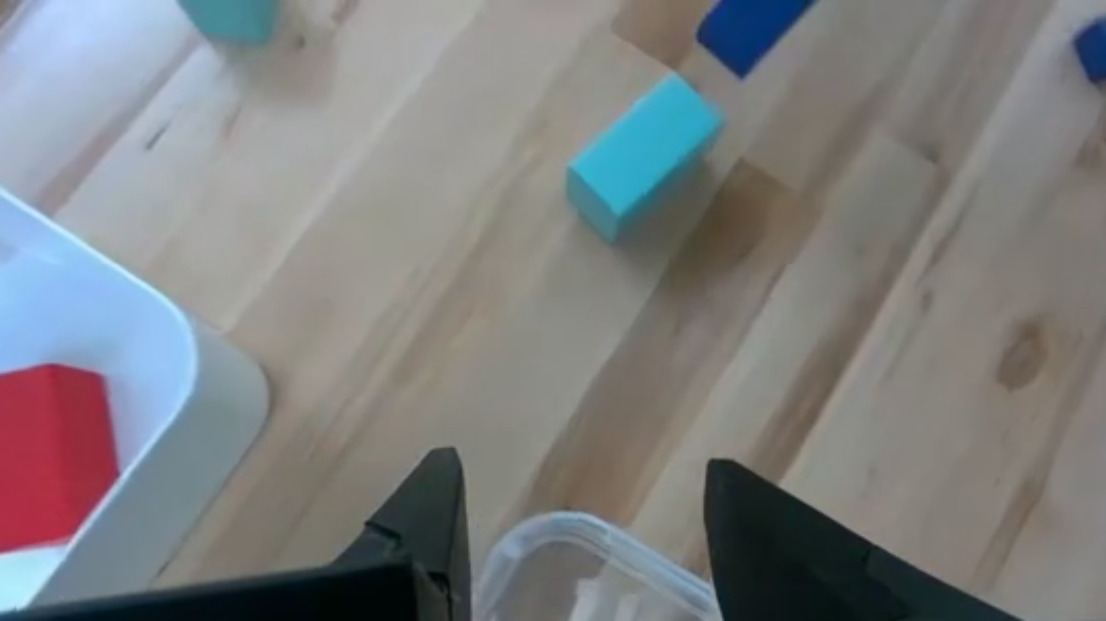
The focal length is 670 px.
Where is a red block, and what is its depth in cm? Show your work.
Position in the image: (42, 421)
Endpoints: (33, 365), (58, 543)
Size in the image = sqrt((58 - 33)**2 + (543 - 365)**2) = 180 px
Real size ~ 6.2 cm
Depth = focal length * real size / size in the image = 670 * 6.2 / 180 = 23.1 cm
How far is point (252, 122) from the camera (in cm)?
27.8
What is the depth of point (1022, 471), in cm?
28.0
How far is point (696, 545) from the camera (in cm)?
26.6
